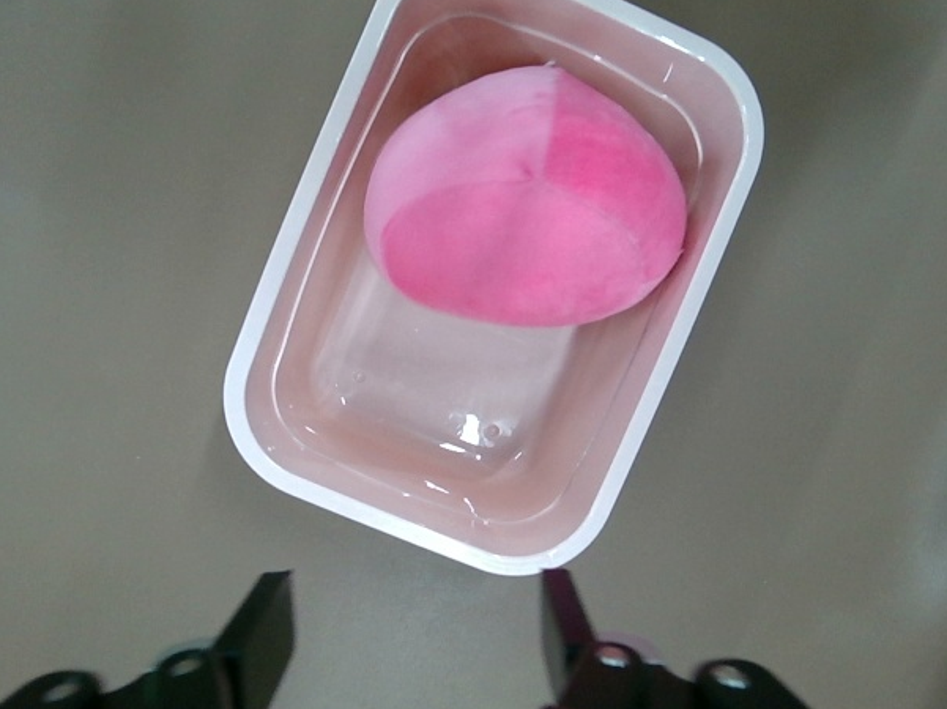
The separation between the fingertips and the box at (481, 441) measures thirty-one centimetres.
